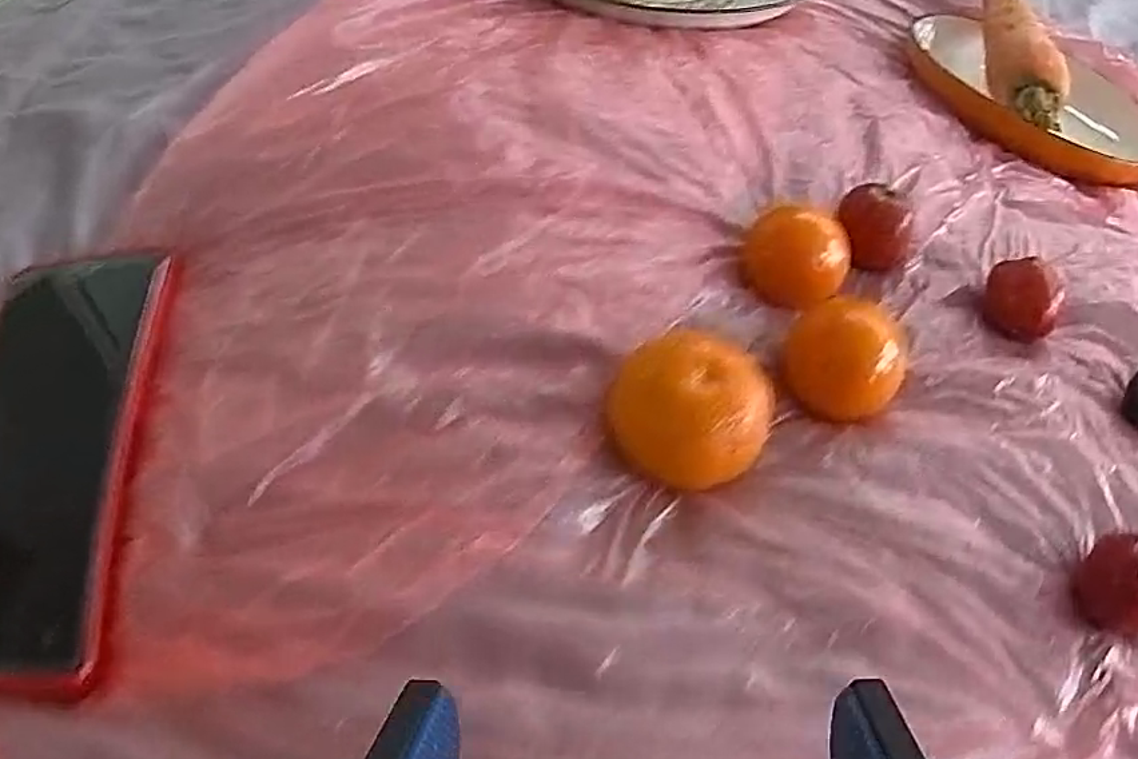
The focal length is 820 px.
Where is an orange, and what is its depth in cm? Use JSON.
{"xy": [688, 413], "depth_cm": 21.8}
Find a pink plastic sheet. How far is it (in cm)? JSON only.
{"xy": [458, 190], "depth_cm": 26.6}
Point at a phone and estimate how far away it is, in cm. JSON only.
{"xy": [14, 588], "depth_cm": 18.2}
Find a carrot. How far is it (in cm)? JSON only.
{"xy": [1022, 63], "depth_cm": 36.6}
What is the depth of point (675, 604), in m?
0.207
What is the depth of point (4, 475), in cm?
19.8
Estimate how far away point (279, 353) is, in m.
0.230
